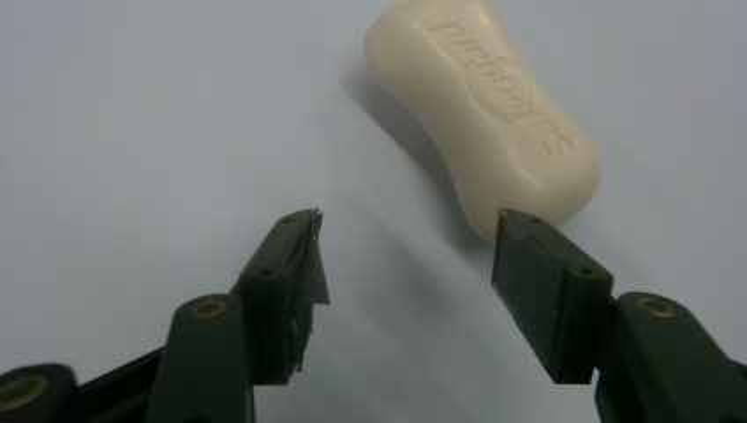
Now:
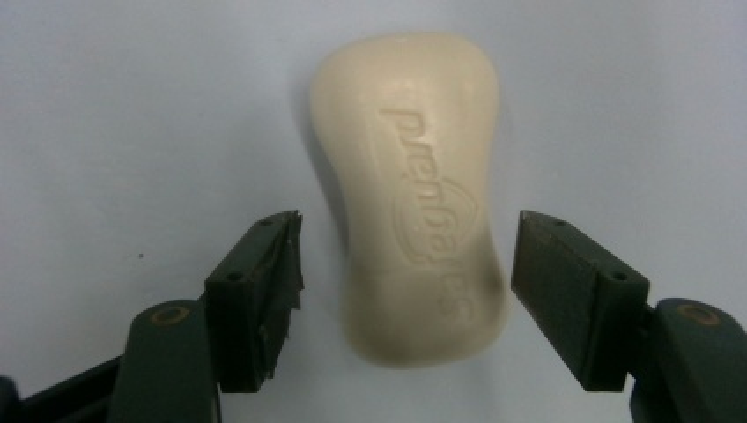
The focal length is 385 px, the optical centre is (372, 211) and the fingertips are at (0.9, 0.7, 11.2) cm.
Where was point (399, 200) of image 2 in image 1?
[473, 82]
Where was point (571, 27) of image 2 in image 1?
out of view
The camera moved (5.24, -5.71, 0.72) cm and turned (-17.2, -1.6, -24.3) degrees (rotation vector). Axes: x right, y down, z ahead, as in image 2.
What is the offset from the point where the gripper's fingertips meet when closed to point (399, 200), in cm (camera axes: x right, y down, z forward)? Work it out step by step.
In image 1: (473, 82)
Lens distortion: small
Without the rotation = (473, 82) rotated by (17.2, 1.6, 24.3) degrees = (577, 5)
Shift in y = 5 - 200 = -195 px
Pixels from centre = 5 - 211 = -206 px
Depth = (focal length * move down - pixels from centre * move ahead) / shift = (385 * (-5.71) - (-206) * 0.72) / (-195) = (-2198.35 - (-148.32)) / (-195) = -2050.03 / (-195) = 10.5 cm
Right of the camera = (x - centre x) * depth / focal length = (399 - 372) * 10.5 / 385 = 0.7 cm
Down from the camera = (y - centre y) * depth / focal length = (200 - 211) * 10.5 / 385 = -0.3 cm
From the fingertips = (right, down, depth) - fingertips = (0.7, -0.3, 10.5) - (0.9, 0.7, 11.2) = (-0.2, -1.0, -0.7) cm
Between the fingers? maybe
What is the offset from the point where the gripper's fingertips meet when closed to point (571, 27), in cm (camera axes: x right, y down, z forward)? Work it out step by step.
In image 1: out of view, so can't triangulate
Estimated depth ≈ 13.1 cm
Right of the camera = (x - centre x) * depth / focal length = (571 - 372) * 13.1 / 385 = 6.8 cm
Down from the camera = (y - centre y) * depth / focal length = (27 - 211) * 13.1 / 385 = -6.3 cm
From the fingertips = (right, down, depth) - fingertips = (6.8, -6.3, 13.1) - (0.9, 0.7, 11.2) = (5.9, -7.0, 1.9) cm
Between the fingers? no
